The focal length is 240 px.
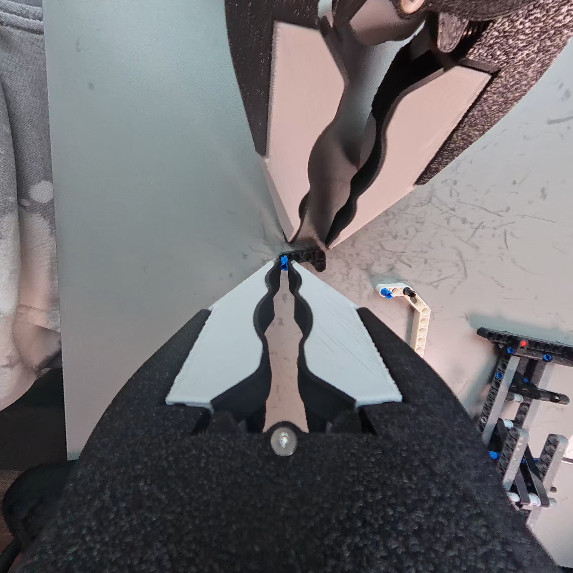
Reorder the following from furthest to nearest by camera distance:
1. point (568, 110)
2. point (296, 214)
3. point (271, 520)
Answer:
point (568, 110), point (296, 214), point (271, 520)

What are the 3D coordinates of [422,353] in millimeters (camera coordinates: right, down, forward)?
(105, 51, 185)

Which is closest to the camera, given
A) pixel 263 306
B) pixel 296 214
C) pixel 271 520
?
pixel 271 520

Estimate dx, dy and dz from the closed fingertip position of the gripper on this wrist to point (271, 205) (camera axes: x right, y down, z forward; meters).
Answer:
(-0.010, -0.039, 0.005)

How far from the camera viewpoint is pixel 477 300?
18.4 cm

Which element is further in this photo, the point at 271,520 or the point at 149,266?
the point at 149,266

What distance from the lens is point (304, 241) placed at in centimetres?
16.5

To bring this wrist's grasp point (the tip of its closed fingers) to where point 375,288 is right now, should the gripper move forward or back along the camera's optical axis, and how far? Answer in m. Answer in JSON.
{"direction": "forward", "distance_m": 0.024}

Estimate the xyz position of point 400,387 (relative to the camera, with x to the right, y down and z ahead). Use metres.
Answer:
(0.032, 0.028, 0.067)

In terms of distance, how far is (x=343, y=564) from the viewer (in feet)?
0.122

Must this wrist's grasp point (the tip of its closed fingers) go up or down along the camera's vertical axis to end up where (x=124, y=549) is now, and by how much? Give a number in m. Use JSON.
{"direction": "down", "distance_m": 0.056}

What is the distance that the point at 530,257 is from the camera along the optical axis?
0.175 meters

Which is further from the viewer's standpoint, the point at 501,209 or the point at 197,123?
the point at 501,209

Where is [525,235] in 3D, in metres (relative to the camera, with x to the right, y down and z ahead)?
(0.170, -0.036, 0.171)

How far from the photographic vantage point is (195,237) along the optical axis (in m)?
0.161

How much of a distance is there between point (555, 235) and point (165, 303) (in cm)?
28.3

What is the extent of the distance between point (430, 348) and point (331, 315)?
14.6cm

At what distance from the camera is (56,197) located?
15.0 centimetres

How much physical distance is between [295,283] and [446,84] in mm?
92

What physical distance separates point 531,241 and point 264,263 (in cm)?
19.1

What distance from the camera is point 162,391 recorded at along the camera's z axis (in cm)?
6.5

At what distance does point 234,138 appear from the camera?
0.478 feet

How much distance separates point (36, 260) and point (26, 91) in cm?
9.8

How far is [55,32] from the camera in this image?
128 millimetres

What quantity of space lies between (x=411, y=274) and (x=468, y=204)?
0.192 ft

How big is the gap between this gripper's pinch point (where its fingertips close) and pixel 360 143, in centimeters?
8.8

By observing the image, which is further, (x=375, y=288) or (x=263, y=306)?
(x=375, y=288)
